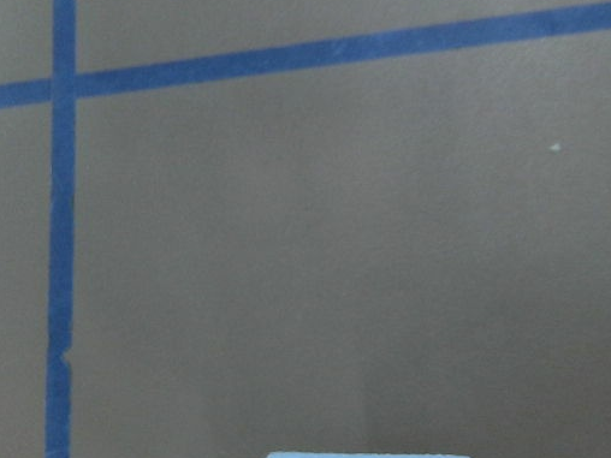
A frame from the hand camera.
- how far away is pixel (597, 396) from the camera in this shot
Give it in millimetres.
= 172
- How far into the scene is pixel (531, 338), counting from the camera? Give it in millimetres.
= 178
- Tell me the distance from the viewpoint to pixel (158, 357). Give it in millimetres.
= 200
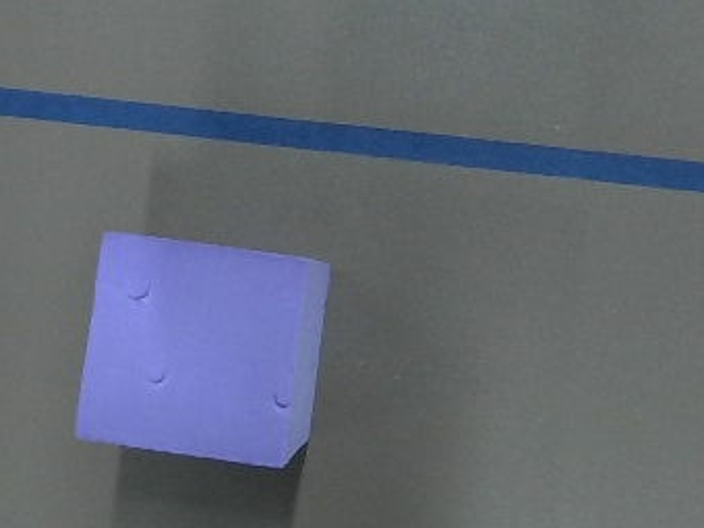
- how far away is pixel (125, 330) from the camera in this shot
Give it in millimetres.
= 274
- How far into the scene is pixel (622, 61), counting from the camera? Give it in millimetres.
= 324
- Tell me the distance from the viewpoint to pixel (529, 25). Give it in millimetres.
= 326
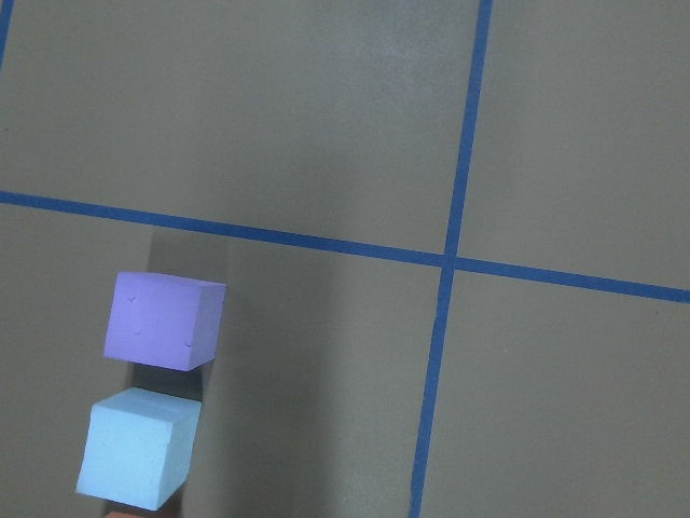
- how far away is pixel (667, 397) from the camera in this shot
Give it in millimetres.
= 382
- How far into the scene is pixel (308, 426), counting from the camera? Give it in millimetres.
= 395
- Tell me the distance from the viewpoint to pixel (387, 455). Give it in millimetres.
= 391
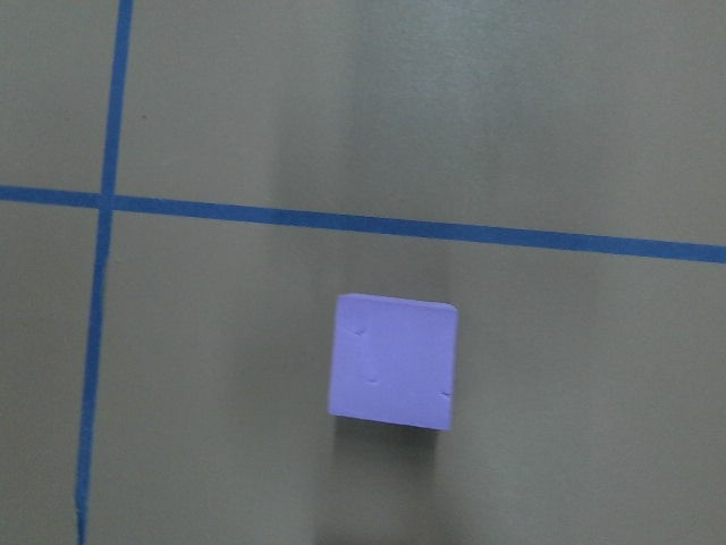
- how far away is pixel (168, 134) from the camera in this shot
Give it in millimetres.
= 340
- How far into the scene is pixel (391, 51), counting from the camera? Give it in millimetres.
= 325
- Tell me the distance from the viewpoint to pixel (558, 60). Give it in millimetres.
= 315
